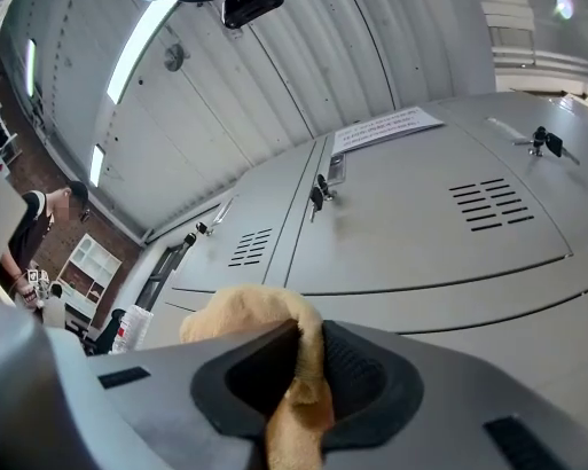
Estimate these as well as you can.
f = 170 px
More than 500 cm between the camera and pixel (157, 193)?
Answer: No.
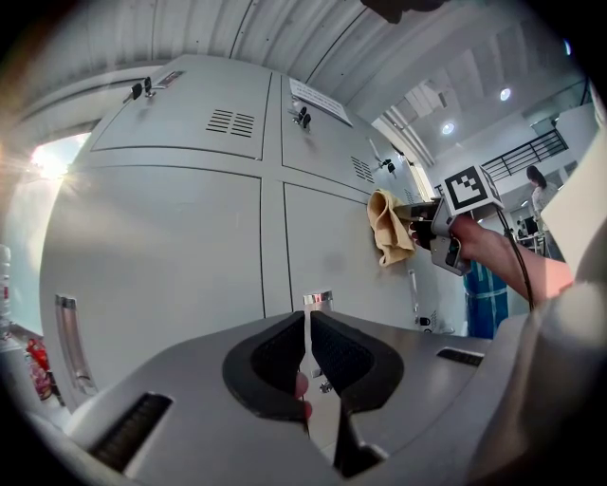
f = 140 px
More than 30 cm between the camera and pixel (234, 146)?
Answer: No.
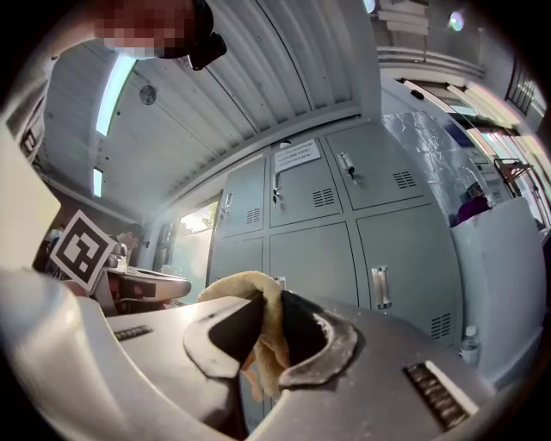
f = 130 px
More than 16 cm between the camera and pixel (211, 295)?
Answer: No.
